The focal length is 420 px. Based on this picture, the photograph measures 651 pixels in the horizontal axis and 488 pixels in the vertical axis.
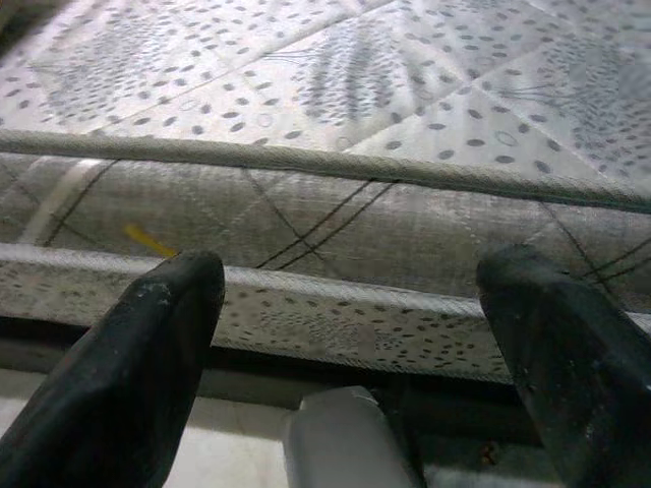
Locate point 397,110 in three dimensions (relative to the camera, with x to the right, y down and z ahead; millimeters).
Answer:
(37, -74, 226)

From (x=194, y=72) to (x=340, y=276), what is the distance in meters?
0.155

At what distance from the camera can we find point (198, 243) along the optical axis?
0.230m

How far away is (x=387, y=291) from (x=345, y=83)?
122 millimetres

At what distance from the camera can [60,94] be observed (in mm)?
249

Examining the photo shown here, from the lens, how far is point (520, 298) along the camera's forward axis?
79 millimetres

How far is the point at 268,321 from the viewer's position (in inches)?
11.56

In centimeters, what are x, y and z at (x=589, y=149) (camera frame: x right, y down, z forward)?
(13.0, -4.8, 20.5)

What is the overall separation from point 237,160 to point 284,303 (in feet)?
0.320

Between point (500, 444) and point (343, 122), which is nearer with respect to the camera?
point (343, 122)

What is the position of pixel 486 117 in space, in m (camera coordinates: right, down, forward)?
(0.084, -0.068, 0.219)

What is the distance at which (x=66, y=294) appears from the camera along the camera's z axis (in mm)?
296

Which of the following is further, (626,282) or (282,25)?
(282,25)

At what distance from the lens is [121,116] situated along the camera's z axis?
0.771 feet

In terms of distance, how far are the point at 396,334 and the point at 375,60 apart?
17.6cm

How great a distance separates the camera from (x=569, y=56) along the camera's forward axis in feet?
0.806

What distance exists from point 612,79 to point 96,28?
33.5cm

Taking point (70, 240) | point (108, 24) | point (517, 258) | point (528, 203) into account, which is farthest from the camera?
point (108, 24)

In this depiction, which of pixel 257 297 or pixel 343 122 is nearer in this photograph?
pixel 343 122

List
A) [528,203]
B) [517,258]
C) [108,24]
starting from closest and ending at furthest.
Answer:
[517,258] → [528,203] → [108,24]

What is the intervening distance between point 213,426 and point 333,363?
25.2cm

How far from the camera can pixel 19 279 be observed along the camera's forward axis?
28.6cm

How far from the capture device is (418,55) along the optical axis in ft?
0.824
